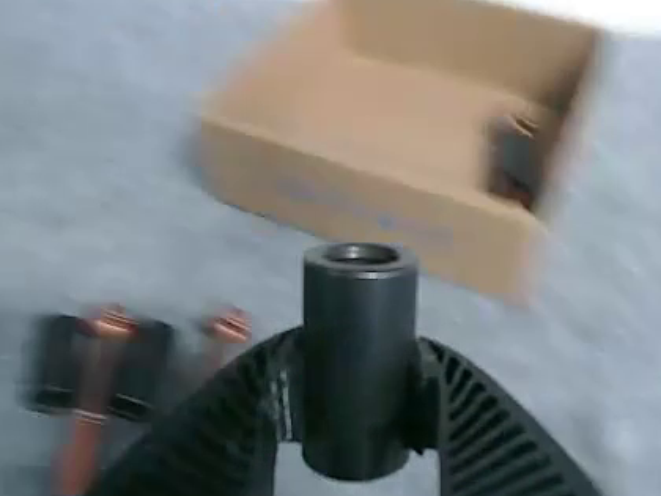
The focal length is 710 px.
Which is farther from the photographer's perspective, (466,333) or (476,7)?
(476,7)

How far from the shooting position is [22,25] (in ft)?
1.483

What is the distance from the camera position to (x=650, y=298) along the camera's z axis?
292mm

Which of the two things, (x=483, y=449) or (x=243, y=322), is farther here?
(x=243, y=322)

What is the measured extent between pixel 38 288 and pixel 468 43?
250 mm

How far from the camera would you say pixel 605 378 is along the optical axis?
0.268 meters

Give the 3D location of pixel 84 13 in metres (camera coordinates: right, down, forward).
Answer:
(-0.155, -0.149, 0.462)

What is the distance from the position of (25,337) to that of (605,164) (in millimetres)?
276

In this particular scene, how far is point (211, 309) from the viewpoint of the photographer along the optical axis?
0.984 feet

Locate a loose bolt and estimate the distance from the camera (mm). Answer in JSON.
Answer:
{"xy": [222, 331], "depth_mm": 280}

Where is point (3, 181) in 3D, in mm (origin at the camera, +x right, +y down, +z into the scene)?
(-156, -32, 357)

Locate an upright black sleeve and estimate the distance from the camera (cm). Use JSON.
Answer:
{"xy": [358, 344], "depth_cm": 10.7}

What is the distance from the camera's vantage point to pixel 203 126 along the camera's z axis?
0.313 meters

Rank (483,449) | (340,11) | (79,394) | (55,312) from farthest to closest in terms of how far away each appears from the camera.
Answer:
(340,11) → (55,312) → (79,394) → (483,449)

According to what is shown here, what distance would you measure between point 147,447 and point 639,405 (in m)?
0.217

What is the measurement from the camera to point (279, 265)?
0.315 metres

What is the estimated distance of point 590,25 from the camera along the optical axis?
0.346 m

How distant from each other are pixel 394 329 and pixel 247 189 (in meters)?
0.228

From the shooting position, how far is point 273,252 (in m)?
0.320
